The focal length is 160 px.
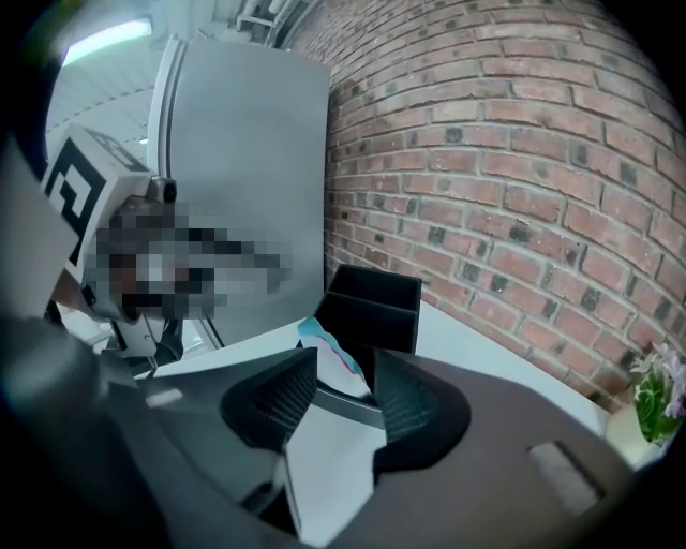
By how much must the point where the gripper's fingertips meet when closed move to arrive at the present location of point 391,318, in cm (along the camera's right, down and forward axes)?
(6.7, 1.1, 9.6)

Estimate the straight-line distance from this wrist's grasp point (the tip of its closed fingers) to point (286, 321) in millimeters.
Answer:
647

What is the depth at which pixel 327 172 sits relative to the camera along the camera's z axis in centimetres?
62.0

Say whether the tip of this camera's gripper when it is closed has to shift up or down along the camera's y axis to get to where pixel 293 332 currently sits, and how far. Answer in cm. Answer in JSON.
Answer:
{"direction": "down", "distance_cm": 6.5}

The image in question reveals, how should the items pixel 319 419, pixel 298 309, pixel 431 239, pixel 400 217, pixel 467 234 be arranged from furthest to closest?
pixel 298 309 → pixel 400 217 → pixel 431 239 → pixel 467 234 → pixel 319 419

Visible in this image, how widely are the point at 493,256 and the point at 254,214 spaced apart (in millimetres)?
617

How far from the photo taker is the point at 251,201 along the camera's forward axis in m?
0.420

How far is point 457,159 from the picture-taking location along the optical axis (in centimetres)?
26.0

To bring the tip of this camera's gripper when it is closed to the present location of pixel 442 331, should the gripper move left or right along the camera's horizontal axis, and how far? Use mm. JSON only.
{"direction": "right", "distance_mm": 214}

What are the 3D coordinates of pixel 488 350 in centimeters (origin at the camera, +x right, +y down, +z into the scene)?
(29.2, 16.4, 24.7)

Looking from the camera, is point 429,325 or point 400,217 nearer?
point 429,325

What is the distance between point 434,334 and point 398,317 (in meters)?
0.172

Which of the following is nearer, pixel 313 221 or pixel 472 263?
pixel 472 263

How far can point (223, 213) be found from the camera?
0.382m

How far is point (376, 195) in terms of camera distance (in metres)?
0.458

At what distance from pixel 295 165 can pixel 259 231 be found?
23.9cm

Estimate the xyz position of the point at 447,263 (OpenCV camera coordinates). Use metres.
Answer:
(0.238, -0.016, 0.342)

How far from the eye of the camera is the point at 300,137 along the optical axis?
0.425m

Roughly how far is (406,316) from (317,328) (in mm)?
115

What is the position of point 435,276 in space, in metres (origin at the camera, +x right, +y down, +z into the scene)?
(0.225, 0.015, 0.374)

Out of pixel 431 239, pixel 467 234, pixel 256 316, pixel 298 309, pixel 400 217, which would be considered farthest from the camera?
pixel 298 309

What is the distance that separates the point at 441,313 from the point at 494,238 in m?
0.208

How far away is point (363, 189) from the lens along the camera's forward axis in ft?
1.614

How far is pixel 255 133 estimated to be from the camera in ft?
1.121

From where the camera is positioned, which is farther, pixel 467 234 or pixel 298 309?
pixel 298 309

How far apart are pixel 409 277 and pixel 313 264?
19.25 inches

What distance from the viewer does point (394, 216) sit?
1.407 feet
